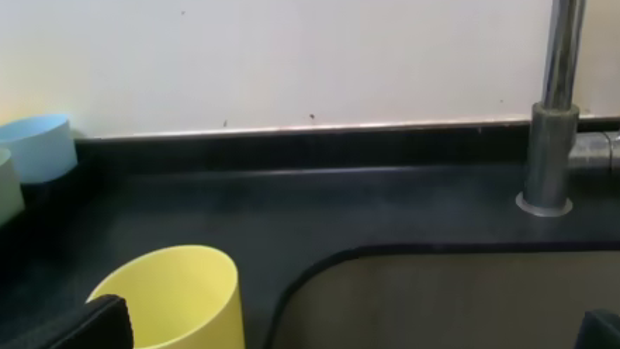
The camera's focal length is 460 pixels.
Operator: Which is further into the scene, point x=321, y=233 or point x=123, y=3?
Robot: point x=123, y=3
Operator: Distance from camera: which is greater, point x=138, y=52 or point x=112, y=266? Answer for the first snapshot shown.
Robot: point x=138, y=52
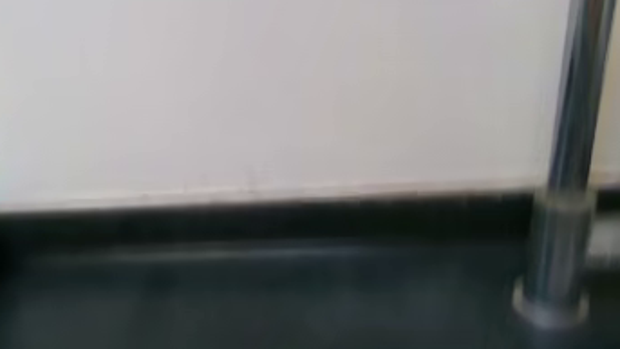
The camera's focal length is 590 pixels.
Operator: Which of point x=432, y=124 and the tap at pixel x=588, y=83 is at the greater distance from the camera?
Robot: point x=432, y=124
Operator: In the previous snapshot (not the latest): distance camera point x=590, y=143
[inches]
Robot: 13.6 inches
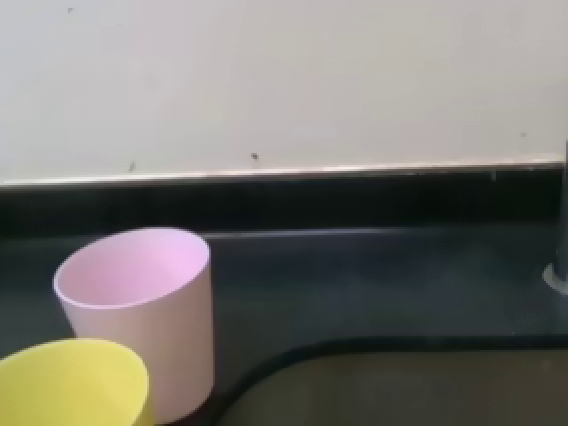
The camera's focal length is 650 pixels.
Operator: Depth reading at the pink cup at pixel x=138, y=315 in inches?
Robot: 11.2 inches
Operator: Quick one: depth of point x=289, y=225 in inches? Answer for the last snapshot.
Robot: 19.4 inches
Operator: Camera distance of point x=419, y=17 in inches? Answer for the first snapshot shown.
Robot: 16.7 inches
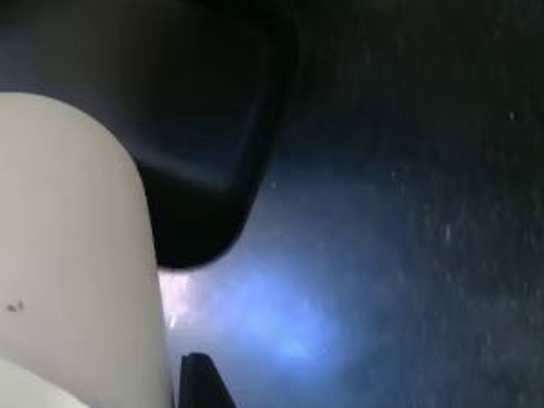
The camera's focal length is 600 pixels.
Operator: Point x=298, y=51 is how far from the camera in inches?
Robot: 7.6 inches
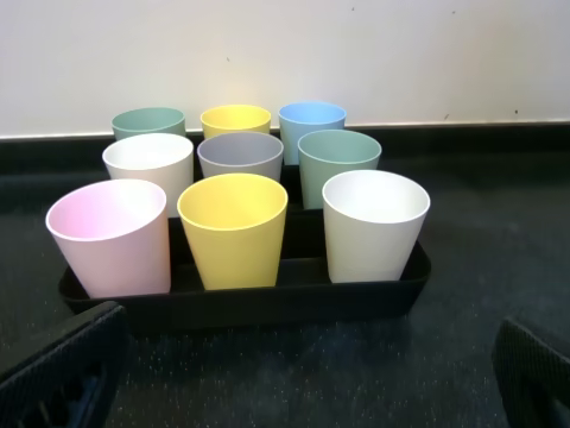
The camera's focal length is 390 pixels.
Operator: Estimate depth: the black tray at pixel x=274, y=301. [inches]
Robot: 10.8 inches
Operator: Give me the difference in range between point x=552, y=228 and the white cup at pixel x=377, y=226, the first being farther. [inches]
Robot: 5.6 inches
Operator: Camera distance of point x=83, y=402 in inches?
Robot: 3.3 inches
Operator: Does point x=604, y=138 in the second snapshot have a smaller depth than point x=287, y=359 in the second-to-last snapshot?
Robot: no
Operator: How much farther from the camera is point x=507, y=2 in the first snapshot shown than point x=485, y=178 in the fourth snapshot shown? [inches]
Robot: 7.9 inches
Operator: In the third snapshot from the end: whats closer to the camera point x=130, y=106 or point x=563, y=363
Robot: point x=563, y=363
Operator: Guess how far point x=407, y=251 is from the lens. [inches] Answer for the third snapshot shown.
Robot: 17.7 inches
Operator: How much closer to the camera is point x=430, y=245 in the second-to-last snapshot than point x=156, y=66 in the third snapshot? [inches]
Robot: 10.4 inches
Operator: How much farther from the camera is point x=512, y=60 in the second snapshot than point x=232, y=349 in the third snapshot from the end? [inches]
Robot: 2.9 inches
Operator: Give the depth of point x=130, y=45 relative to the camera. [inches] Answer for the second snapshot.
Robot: 17.8 inches
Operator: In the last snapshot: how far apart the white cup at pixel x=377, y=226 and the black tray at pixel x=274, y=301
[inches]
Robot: 3.6 inches
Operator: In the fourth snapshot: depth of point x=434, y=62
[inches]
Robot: 7.5 inches
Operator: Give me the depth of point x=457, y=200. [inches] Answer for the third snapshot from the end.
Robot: 18.4 inches
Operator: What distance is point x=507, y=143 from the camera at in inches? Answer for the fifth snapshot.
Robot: 20.0 inches
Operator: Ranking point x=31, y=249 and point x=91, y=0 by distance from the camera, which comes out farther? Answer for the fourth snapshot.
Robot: point x=91, y=0
